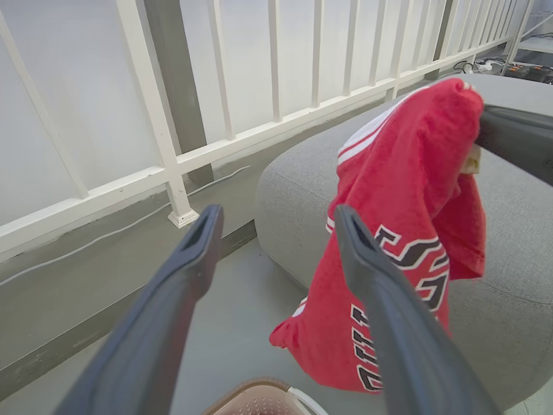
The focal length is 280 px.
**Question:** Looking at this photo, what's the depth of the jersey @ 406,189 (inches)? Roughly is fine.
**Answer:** 6 inches

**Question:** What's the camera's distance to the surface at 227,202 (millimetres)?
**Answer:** 892 millimetres

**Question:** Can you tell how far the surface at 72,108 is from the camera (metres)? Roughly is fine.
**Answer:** 0.71 metres

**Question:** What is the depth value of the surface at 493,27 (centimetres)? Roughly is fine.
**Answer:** 194 centimetres

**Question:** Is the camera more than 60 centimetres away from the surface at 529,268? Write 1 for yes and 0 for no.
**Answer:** 0

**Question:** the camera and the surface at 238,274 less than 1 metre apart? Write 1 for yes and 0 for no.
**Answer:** 1

